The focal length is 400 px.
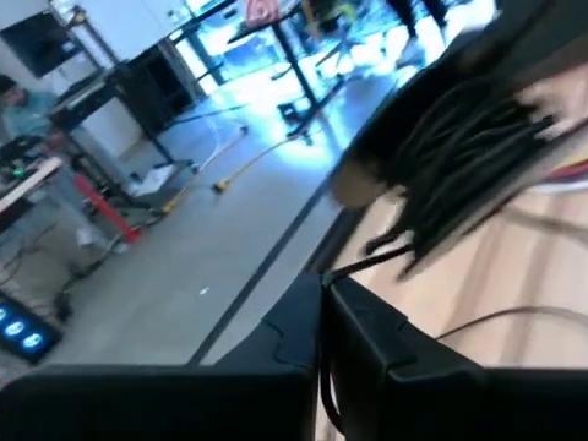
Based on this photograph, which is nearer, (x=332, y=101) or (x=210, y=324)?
(x=210, y=324)

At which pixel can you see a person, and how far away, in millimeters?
(25, 112), 3024 millimeters

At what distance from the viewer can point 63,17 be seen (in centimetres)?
279.0

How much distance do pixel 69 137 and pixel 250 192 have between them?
1.51 m

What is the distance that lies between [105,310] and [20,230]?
100.7cm

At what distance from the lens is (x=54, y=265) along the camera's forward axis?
2.89 meters

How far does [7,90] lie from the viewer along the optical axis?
3024 millimetres

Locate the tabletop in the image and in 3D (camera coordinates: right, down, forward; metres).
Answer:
[548, 288], at (0.195, 0.052, 0.308)

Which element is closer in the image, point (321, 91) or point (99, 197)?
point (99, 197)

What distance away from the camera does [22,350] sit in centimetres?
217.0

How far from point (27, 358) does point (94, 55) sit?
222.1 cm

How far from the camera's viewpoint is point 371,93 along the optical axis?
290.7 cm

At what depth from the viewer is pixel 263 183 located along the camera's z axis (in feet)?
8.61

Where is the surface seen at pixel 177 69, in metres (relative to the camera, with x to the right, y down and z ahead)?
(-1.227, -1.581, 4.107)

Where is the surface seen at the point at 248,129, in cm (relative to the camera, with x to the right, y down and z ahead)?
(-42.1, -82.7, 359.4)

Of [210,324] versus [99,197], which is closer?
[210,324]

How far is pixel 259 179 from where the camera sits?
2704 millimetres

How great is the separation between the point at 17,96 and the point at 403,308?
3.65m

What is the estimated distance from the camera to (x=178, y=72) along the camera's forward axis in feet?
13.53

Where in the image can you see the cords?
(462,152)
